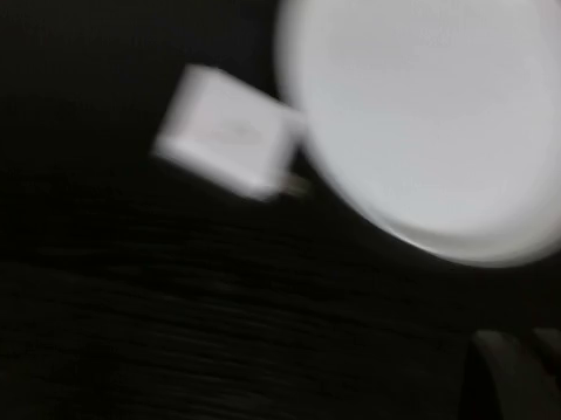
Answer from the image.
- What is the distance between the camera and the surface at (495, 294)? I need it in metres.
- 0.403 m
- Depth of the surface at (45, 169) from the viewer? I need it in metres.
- 0.345 m
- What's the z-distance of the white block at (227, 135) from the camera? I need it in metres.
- 0.346 m
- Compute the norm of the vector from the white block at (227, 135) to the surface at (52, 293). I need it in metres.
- 0.114 m
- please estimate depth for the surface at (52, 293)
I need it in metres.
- 0.335 m
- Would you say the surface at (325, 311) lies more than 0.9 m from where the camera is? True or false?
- False
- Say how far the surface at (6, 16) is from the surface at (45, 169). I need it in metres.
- 0.081 m
